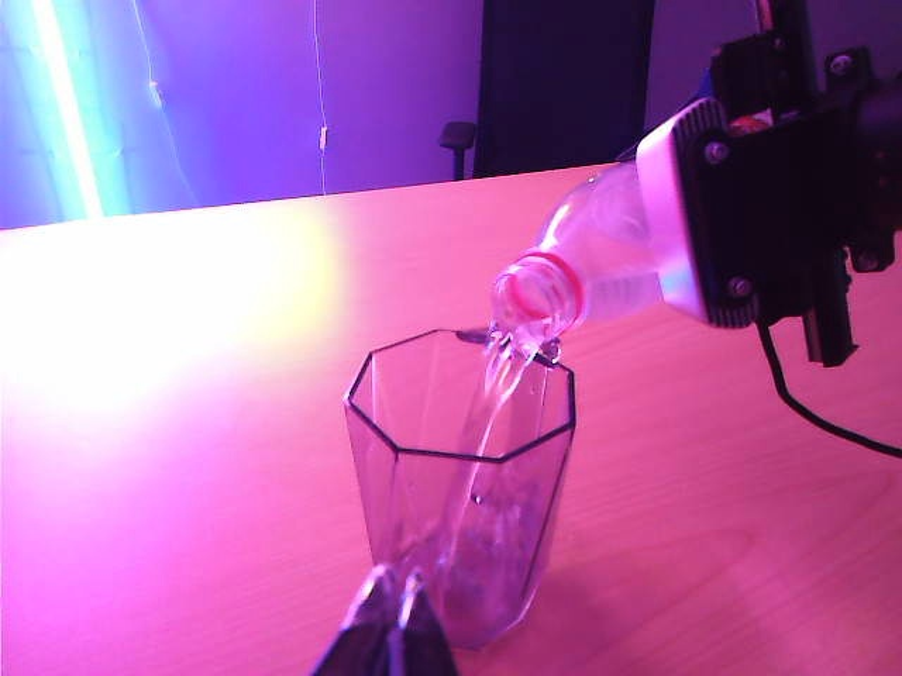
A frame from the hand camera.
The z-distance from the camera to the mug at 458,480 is 8 inches.
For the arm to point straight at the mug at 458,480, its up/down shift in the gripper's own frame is 2 inches down.
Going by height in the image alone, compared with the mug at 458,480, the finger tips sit lower.
